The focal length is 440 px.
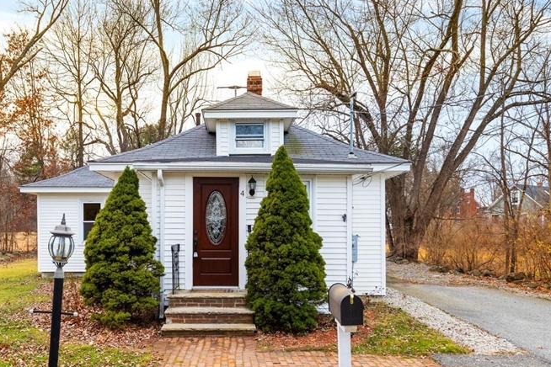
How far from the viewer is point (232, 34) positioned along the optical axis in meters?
21.3

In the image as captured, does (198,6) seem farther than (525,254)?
Yes

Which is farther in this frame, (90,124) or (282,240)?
(90,124)

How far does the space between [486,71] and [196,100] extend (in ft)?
43.1

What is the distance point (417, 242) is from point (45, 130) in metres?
18.8

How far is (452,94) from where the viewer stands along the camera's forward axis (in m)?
18.5

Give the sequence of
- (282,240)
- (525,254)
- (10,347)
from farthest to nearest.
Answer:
(525,254) → (282,240) → (10,347)

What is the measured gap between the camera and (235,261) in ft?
26.6

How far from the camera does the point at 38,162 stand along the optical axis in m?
23.5

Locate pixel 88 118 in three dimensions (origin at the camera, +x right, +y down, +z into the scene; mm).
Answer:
(-10195, -3537, 23489)

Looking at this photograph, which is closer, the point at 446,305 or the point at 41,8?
the point at 446,305

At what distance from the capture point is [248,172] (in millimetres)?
8131

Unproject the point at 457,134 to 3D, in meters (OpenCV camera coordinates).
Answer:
(7.14, -1.92, 18.32)

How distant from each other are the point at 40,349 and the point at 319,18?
17.4m

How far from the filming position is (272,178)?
7442 millimetres

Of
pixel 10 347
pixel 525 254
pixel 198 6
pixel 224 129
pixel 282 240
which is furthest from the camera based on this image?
pixel 198 6

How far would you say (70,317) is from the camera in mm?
7308

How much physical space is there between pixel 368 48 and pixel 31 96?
52.2 feet

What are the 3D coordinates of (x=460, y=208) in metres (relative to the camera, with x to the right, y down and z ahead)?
(10.90, 1.51, 27.41)

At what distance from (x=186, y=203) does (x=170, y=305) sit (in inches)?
72.6

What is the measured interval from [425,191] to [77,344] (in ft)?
65.4

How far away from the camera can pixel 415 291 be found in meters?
12.1

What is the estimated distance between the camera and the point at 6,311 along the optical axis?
7872 mm
